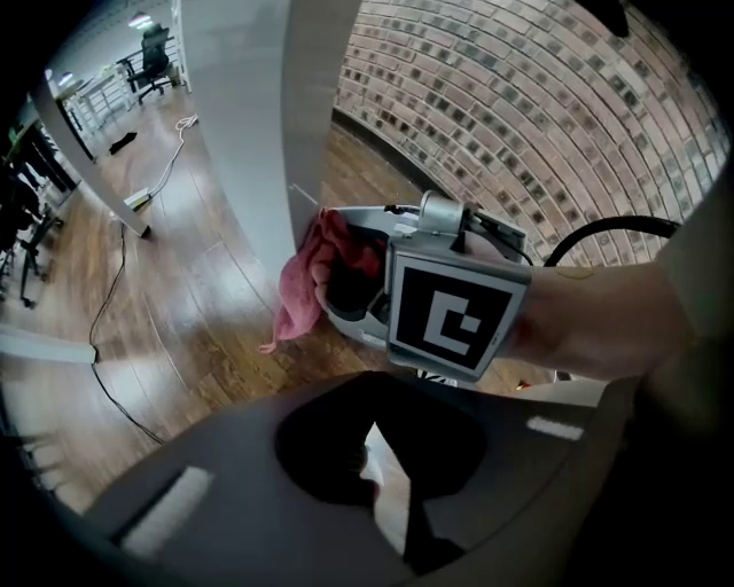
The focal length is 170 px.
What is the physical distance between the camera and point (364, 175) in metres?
0.710

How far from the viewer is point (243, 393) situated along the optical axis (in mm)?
350

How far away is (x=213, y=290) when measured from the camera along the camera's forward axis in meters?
0.404

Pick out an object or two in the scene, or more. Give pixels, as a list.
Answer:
- cloth (301,286)
- leg (259,126)
- floor cable (109,298)

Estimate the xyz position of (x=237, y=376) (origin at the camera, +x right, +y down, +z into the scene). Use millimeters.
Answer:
(-347, 236, 360)

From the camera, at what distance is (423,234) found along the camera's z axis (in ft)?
0.362

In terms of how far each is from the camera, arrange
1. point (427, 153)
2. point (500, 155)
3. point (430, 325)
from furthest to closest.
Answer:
point (427, 153), point (500, 155), point (430, 325)

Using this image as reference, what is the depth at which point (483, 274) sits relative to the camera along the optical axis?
67mm

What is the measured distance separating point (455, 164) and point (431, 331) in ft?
2.673

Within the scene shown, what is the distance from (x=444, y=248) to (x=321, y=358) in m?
0.451

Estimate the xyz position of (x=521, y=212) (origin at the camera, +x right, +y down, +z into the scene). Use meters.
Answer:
(0.600, -0.295, 0.530)

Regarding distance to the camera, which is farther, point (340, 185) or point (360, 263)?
point (340, 185)

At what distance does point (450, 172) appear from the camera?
2.117 ft

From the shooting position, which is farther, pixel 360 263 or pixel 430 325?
pixel 360 263

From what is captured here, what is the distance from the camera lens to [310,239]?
151 millimetres

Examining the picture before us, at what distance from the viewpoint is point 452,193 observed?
0.700 m

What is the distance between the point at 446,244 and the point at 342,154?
0.909 metres

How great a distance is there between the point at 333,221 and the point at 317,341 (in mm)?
385
